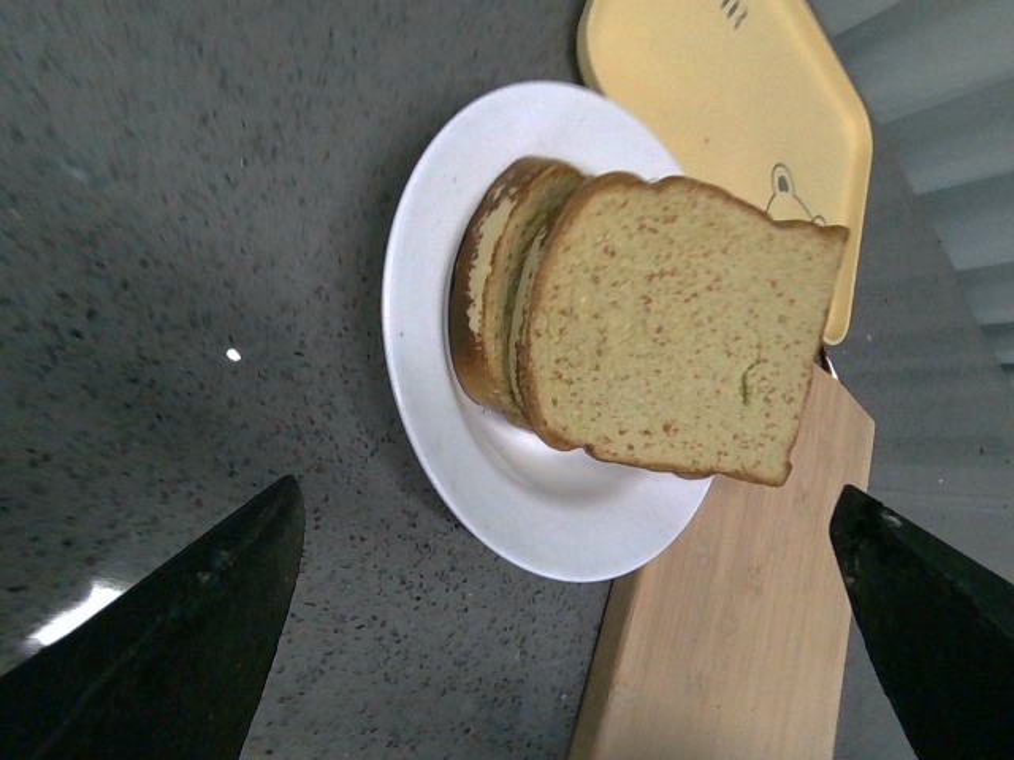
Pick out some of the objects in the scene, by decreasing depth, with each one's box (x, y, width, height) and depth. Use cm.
yellow tray: [577, 0, 294, 345]; 42.3 cm
wooden cutting board: [570, 369, 305, 391]; 33.7 cm
white plate: [382, 82, 328, 499]; 24.5 cm
bread slice: [512, 173, 336, 313]; 23.4 cm
bread slice: [448, 157, 137, 267]; 22.2 cm
bread slice: [505, 206, 61, 223]; 21.7 cm

